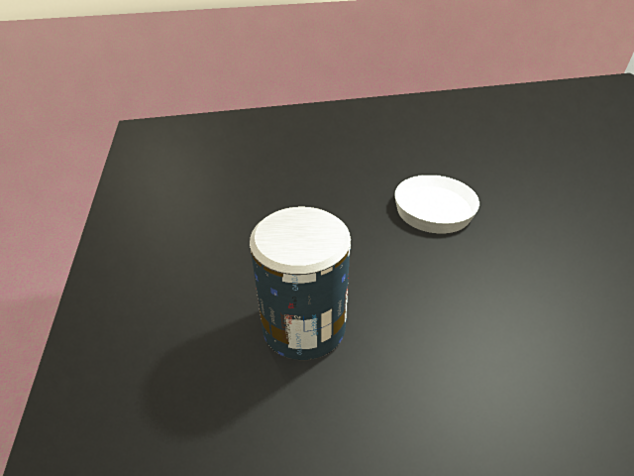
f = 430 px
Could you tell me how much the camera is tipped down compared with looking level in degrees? 41
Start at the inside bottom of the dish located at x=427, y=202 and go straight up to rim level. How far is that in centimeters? 1.4
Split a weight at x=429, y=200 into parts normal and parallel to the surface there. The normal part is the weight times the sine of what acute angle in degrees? 90
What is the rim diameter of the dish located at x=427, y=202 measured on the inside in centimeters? 9.3
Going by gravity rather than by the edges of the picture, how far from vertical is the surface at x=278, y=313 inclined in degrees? 0
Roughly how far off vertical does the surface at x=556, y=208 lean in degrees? 90
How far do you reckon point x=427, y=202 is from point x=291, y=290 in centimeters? 27.8
